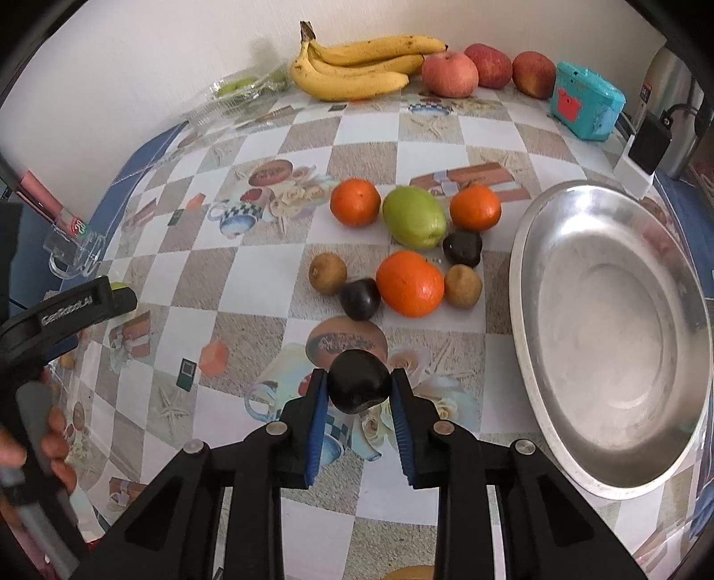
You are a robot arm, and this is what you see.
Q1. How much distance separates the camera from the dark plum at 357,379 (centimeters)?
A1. 10.9

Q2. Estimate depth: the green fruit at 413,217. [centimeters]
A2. 16.0

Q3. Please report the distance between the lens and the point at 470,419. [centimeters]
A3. 13.9

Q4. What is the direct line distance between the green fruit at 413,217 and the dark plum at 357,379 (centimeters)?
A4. 10.4

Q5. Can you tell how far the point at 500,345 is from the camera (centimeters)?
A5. 15.1

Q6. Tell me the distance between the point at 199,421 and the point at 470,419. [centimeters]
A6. 18.8

